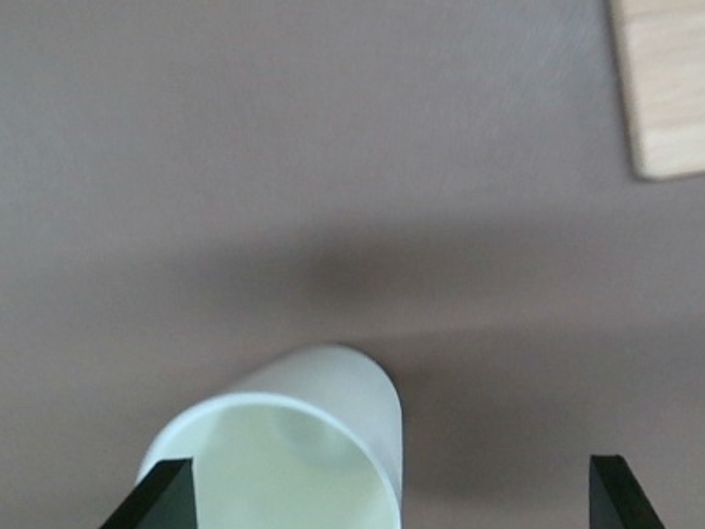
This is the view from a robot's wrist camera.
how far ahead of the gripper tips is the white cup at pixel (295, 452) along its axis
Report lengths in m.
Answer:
Around 0.092 m.
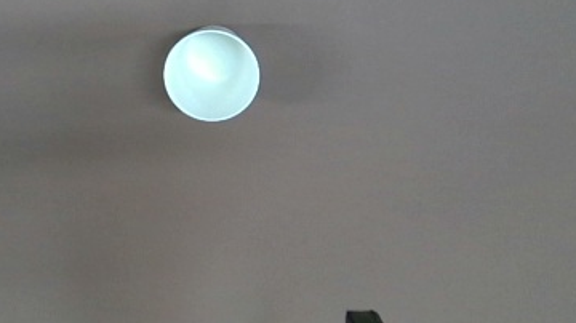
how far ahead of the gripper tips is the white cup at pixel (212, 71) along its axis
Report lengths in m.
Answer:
Around 0.406 m.
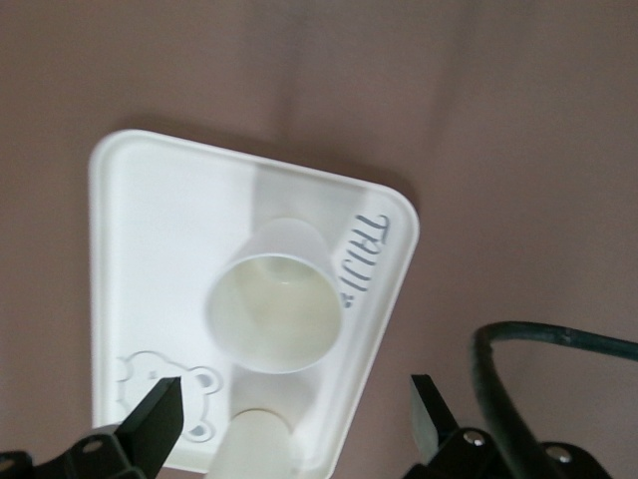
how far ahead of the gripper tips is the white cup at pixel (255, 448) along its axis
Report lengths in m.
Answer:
Around 0.142 m.
